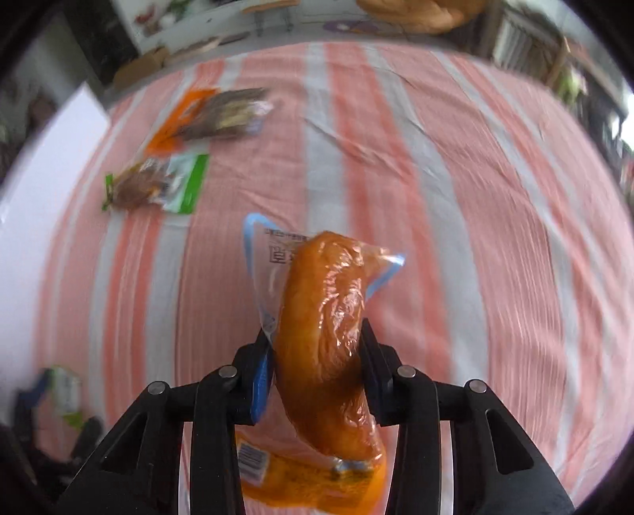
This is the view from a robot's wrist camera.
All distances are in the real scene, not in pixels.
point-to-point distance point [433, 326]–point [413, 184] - 8.8 centimeters
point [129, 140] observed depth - 20.4 centimeters
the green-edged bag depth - 14.7 centimeters
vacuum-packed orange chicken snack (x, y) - [325, 337]
